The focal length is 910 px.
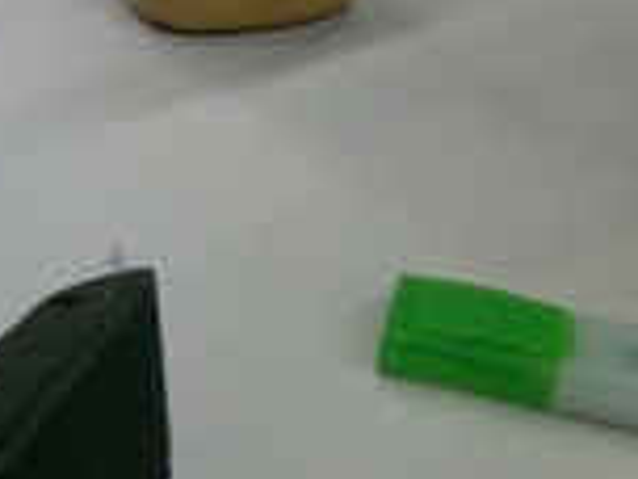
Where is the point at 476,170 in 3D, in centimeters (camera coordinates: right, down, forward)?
(4.6, -2.0, 25.9)

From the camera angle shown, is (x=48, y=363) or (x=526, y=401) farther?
(x=526, y=401)

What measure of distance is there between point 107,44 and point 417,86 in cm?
9.8

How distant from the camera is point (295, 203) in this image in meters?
0.242

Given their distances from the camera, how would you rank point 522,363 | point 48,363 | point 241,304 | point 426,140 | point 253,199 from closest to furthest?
point 48,363 → point 522,363 → point 241,304 → point 253,199 → point 426,140

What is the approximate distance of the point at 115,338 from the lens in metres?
0.087

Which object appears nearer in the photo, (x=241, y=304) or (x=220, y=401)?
(x=220, y=401)

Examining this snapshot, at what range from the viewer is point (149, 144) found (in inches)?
10.11

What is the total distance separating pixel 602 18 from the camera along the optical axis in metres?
0.334

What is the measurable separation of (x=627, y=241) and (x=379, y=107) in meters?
0.086

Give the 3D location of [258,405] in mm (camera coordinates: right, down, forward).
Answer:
(-12, 35, 193)

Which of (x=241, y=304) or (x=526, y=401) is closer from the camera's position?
(x=526, y=401)

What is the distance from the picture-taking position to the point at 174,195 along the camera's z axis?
0.793 ft

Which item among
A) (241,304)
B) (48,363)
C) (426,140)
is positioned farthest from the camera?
(426,140)

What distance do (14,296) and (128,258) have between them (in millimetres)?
27

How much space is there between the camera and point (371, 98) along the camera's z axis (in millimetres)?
282

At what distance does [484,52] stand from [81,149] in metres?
0.138

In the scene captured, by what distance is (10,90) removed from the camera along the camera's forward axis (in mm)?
271

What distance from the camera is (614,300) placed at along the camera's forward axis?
22.4 centimetres

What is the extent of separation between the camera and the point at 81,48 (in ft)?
0.950

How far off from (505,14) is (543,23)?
0.014 metres

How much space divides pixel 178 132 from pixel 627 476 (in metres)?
0.151

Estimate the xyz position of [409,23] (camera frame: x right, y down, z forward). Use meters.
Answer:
(0.032, -0.076, 0.317)
